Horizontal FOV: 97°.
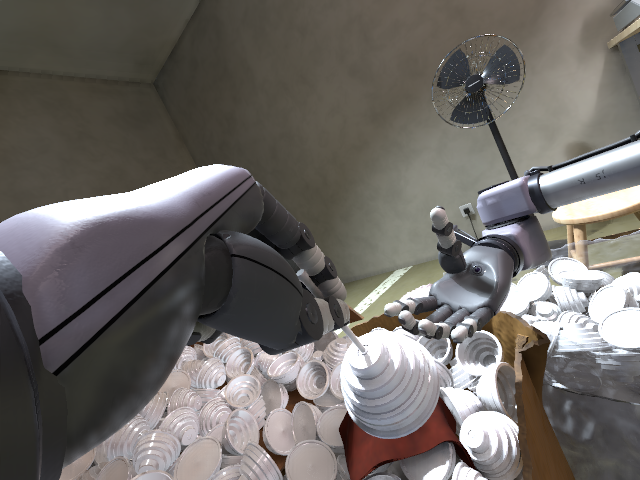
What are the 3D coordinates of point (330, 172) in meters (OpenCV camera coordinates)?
(0.094, -0.603, 2.549)

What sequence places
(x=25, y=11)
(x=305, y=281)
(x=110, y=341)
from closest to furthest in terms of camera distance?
(x=110, y=341)
(x=305, y=281)
(x=25, y=11)

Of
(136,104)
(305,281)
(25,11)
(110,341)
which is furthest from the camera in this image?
(136,104)

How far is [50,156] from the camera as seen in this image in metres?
2.454

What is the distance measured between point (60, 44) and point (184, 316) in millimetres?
3615

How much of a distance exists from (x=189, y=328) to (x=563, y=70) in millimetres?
2248

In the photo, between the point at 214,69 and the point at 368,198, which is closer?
the point at 368,198

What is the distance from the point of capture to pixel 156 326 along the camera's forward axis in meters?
0.053

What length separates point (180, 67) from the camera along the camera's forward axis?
10.079 feet

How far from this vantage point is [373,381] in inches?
7.32

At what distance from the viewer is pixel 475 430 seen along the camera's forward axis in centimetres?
32.3

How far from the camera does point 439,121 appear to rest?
6.455 feet

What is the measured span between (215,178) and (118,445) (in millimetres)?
613

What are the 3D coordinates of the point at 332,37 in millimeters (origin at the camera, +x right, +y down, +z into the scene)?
(94, -1524, 2149)

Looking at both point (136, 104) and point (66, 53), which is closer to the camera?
point (66, 53)

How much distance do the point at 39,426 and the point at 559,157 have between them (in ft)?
7.474

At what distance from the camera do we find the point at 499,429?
1.049 ft

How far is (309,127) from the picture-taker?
8.223 ft

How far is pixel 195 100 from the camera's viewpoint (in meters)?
3.122

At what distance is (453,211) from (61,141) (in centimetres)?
338.9

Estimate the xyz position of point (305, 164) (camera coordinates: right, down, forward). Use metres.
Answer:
(-0.135, -0.703, 2.658)

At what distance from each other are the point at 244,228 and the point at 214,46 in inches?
132.91

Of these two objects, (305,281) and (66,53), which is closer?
(305,281)
